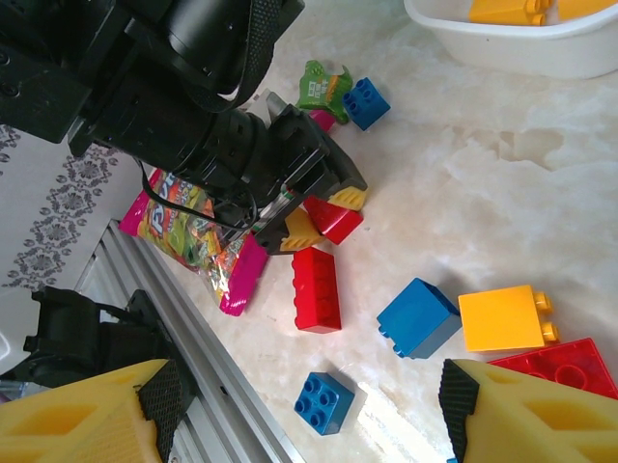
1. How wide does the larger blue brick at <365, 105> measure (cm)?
3.1 centimeters
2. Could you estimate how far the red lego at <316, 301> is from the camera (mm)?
287 millimeters
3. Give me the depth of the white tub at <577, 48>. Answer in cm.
20.3 centimeters
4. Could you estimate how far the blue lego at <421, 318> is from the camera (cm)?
22.9 centimeters
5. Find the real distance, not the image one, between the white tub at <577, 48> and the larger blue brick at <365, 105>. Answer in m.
0.160 meters
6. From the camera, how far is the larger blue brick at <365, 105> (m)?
0.330 meters
